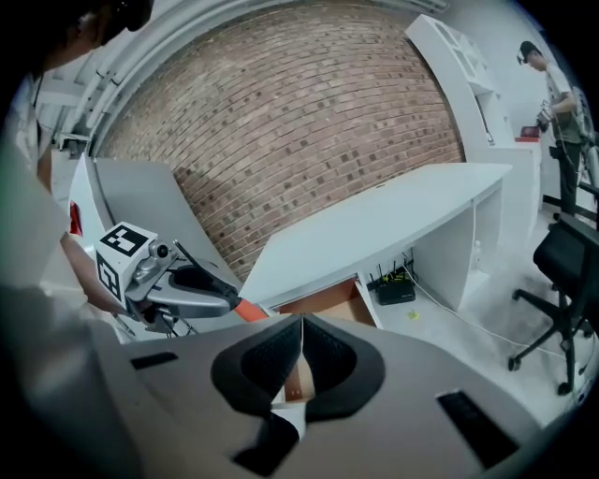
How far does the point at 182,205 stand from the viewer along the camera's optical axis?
70.9 centimetres

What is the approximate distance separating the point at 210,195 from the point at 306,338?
3.242 feet

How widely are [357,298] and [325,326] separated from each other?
0.46 meters

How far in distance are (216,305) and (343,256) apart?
0.911ft

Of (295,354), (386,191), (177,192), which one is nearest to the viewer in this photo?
(295,354)

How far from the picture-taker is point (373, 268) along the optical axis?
0.95m

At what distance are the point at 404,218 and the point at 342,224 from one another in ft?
0.72

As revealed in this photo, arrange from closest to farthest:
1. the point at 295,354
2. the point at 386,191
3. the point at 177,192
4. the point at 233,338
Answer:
the point at 233,338 → the point at 295,354 → the point at 386,191 → the point at 177,192

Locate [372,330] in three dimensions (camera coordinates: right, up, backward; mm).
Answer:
(41, -52, -70)

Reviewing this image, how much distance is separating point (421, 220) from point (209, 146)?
3.611 feet

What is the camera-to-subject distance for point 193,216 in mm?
772

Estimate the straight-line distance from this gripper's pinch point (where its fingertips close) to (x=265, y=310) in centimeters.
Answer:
37.6

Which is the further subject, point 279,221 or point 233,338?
point 279,221

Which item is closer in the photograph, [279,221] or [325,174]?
[325,174]

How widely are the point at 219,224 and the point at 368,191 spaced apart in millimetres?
966

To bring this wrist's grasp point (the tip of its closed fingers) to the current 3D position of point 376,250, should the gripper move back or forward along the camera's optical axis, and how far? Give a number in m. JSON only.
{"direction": "forward", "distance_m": 0.186}

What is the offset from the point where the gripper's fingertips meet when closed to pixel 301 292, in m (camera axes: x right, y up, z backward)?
(0.008, -0.075, -0.240)

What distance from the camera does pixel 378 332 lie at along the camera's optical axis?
0.218ft

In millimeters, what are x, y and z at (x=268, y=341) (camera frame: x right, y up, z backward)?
(-18, -54, -67)

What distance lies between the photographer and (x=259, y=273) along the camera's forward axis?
464 millimetres

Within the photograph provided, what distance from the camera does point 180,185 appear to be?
756 millimetres

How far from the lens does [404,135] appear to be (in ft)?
2.33

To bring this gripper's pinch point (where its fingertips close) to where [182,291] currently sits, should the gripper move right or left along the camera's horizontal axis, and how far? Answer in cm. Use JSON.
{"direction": "left", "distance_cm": 13.2}

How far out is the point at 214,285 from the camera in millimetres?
163

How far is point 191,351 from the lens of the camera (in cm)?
4.4

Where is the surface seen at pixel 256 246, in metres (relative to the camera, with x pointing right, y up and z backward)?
(-0.301, -0.034, -0.933)

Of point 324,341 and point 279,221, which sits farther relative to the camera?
point 279,221
